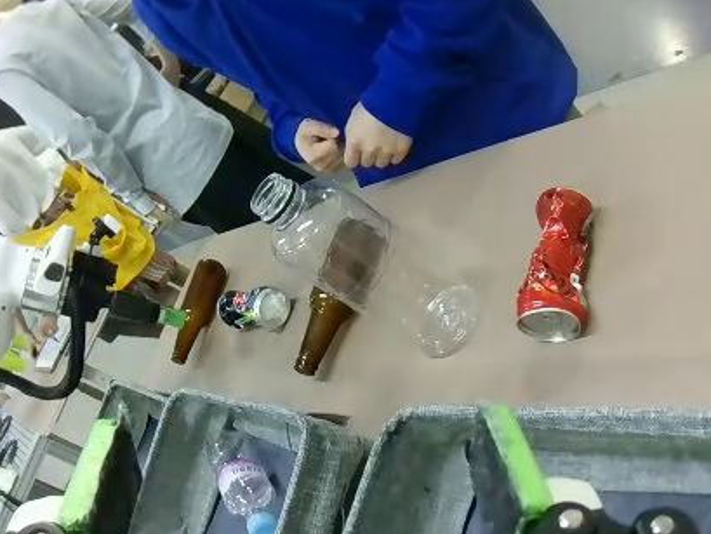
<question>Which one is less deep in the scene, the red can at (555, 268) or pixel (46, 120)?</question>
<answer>the red can at (555, 268)</answer>
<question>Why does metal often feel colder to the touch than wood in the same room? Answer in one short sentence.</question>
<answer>Metal conducts heat away from your skin faster than wood does.</answer>
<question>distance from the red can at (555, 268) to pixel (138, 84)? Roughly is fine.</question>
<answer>1.16 m</answer>
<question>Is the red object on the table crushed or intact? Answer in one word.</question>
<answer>Crushed</answer>
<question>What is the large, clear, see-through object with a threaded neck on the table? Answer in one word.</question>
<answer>Bottle</answer>
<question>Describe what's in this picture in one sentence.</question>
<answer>Bottles and crushed cans lie on a table beside grey fabric bins, with green-tipped gripper fingers in front and people standing behind.</answer>
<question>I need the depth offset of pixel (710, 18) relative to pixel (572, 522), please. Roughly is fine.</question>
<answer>1.57 m</answer>
